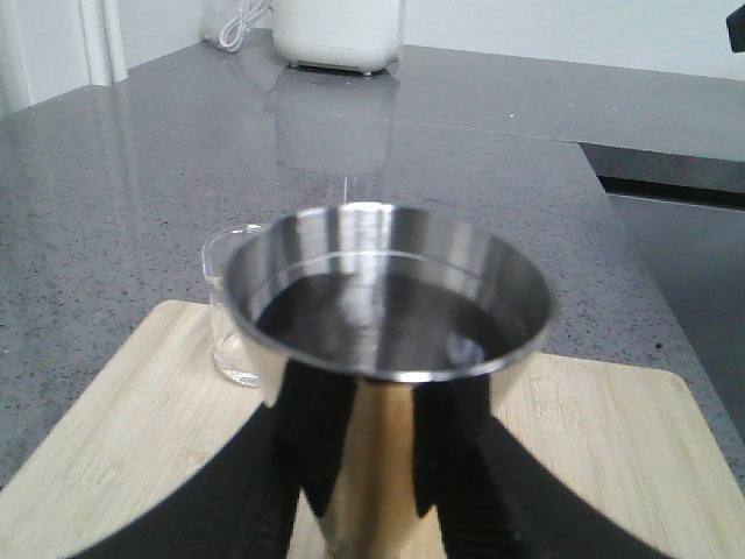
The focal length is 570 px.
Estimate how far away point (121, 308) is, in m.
0.34
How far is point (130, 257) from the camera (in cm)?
39.0
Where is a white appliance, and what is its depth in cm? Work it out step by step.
Pixel: (355, 35)
Edges: (274, 37), (402, 37)
Size in pixels = 402 - 274 = 128 px
Real size ≈ 20.5 cm
Distance = focal length * real size / size in pixels = 570 * 20.5 / 128 = 91.3 cm
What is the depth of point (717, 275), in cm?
74.7
